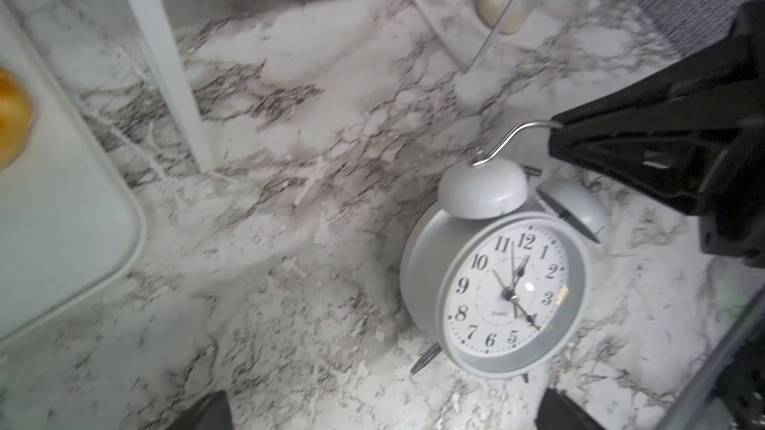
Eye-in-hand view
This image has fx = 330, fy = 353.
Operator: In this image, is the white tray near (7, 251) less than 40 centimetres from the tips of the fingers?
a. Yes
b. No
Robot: a. Yes
